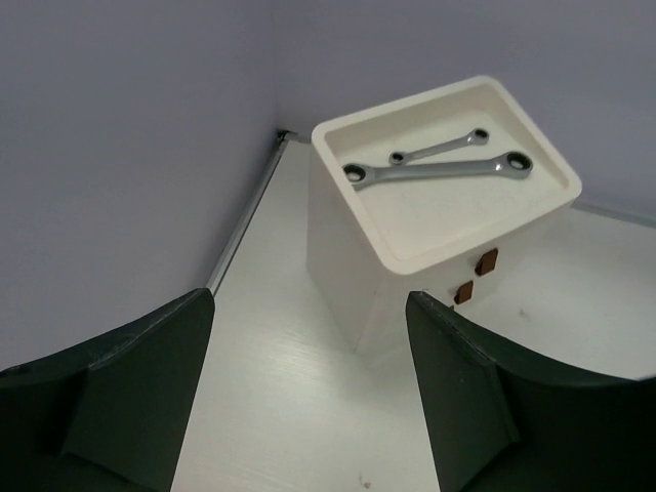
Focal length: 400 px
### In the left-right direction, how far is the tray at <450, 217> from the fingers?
13.7 centimeters right.

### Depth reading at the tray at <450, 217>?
Approximately 42.1 centimeters.

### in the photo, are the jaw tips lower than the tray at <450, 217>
Yes.

